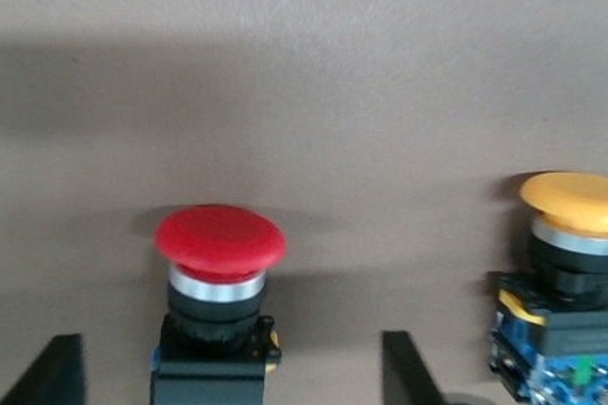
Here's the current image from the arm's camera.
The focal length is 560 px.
[request] What planar nudge makes the fingers point straight at the yellow button at 592,205? (Unit: meters)
[reply] Just 0.108 m right and 0.040 m up.
[request] Lateral offset, tool tip to the red-capped button at 218,243? (Unit: meters)
[reply] 0.003 m left.
[request] Given the gripper's current pointing direction, how far ahead of the fingertips is the yellow button at 592,205? (Unit: meters)
[reply] 0.007 m or so.
[request] Vertically, in the gripper's view, how far is the red-capped button at 218,243 from the jaws' center line? (Unit: meters)
[reply] Target offset 0.033 m up.
